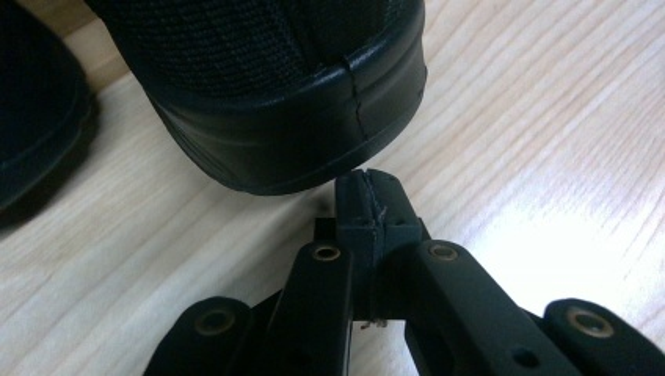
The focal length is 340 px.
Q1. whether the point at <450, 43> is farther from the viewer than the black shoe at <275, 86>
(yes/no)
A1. yes

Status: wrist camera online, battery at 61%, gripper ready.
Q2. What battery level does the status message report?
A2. The battery is at 61%.

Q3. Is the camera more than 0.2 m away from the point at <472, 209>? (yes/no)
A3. no

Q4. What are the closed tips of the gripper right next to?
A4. A black shoe-like item with a stitched seam

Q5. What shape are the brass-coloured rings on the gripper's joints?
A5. The brass-coloured rings are round.

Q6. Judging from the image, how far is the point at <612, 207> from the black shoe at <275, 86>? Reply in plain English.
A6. Somewhere around 0.125 m.

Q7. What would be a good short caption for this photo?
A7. Gripper reaching toward dark footwear on wood

